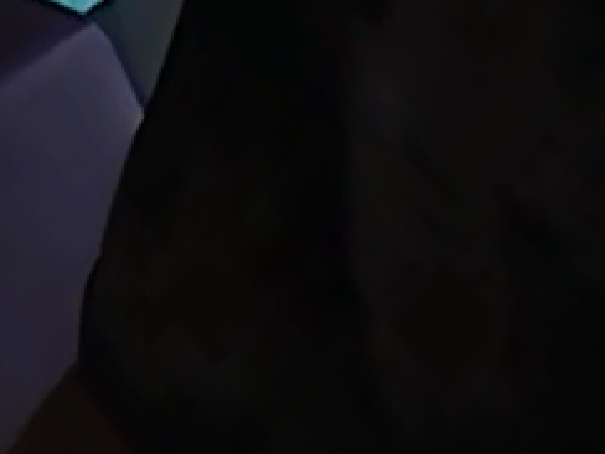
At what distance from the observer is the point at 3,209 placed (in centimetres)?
72.2

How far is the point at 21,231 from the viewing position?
735 mm

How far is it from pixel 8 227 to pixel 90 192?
0.140ft

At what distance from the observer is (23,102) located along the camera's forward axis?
0.706m

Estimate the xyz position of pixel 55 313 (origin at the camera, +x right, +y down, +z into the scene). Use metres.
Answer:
(-0.112, 0.040, 0.758)

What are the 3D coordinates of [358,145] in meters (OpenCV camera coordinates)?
(0.009, -0.014, 0.286)

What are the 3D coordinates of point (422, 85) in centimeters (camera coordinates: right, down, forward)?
(1.9, -2.2, 26.8)

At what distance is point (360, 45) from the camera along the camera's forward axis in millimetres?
275

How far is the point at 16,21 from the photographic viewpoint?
3.416 ft

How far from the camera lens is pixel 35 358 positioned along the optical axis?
2.494 ft

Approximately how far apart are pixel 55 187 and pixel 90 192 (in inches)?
0.71

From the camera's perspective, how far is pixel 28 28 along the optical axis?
1052 millimetres

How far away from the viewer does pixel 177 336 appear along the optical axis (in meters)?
0.359

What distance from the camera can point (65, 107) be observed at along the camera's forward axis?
72.6 centimetres
